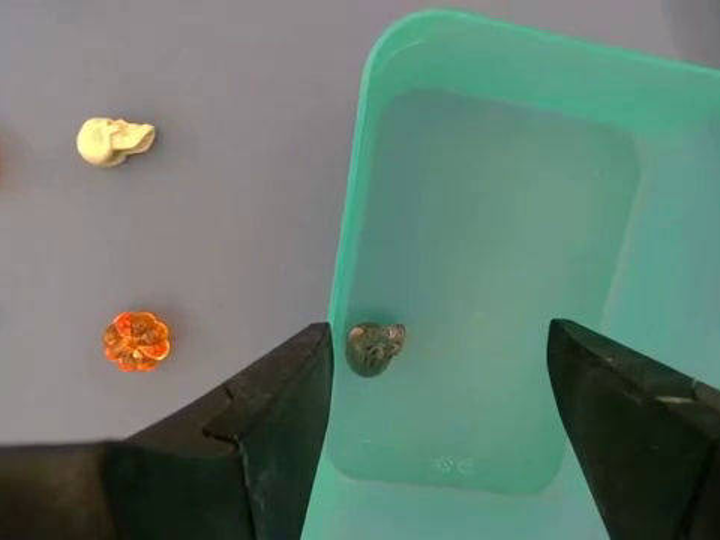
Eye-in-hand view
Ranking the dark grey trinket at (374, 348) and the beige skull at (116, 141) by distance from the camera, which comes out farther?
the dark grey trinket
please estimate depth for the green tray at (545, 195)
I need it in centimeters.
approx. 19.5 centimeters
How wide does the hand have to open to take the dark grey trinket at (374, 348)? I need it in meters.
approx. 0.022 meters
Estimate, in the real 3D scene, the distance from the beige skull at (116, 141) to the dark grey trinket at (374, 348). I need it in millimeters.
approx. 119 millimeters
